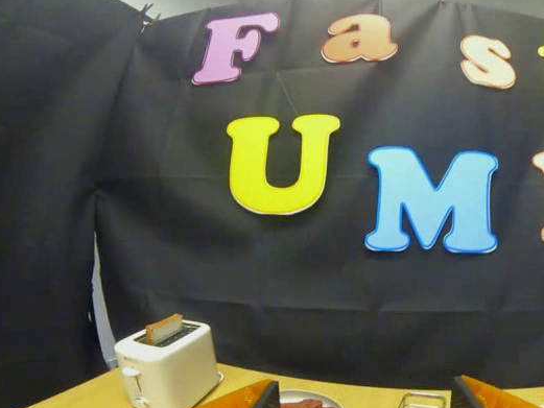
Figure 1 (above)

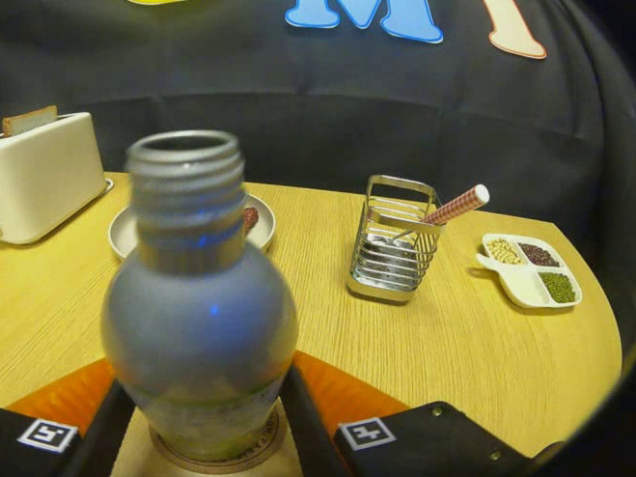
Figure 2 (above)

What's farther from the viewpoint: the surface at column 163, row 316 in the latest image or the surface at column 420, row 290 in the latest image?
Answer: The surface at column 420, row 290 in the latest image
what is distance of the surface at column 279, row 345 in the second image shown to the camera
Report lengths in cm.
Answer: 9 cm
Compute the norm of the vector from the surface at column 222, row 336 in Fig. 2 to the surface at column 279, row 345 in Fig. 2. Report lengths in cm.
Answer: 2 cm
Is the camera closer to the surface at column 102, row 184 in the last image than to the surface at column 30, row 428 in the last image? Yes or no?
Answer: No
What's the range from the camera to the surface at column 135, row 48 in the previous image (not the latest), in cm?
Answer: 122 cm
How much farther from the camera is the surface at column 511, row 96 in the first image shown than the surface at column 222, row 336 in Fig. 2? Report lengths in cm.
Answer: 63 cm
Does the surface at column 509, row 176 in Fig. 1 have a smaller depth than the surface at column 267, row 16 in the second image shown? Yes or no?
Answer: No
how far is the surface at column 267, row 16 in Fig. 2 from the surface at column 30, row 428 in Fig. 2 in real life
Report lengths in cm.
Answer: 68 cm
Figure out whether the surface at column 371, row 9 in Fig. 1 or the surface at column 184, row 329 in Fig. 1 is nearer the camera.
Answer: The surface at column 184, row 329 in Fig. 1
